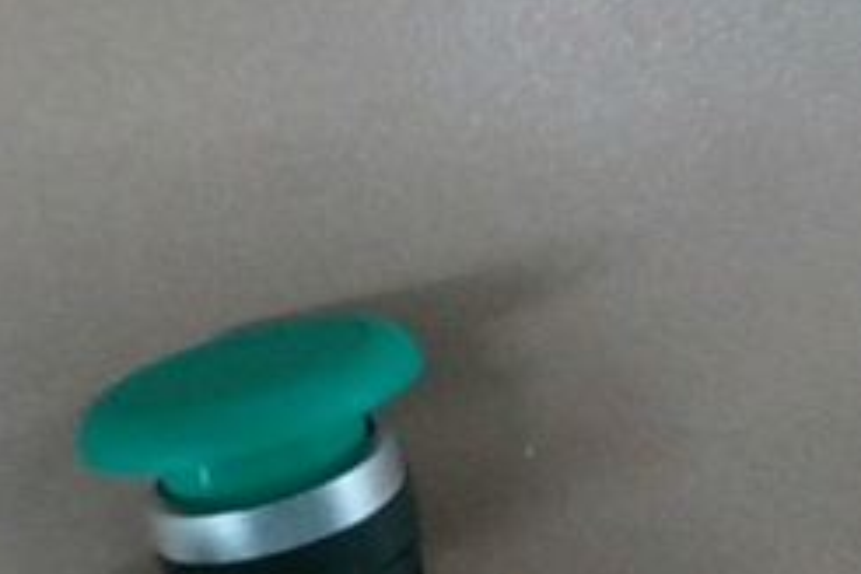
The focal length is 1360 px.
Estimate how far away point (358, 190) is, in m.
0.17
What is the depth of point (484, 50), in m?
0.17
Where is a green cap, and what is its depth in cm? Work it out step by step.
Pixel: (250, 414)
Opposite edges: (110, 471), (417, 353)
Apparent size = sqrt((417 - 110)^2 + (471 - 353)^2) = 329 px
Actual size: about 3.6 cm
Distance = focal length * actual size / apparent size = 1360 * 3.6 / 329 = 14.9 cm
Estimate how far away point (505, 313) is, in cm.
16.8
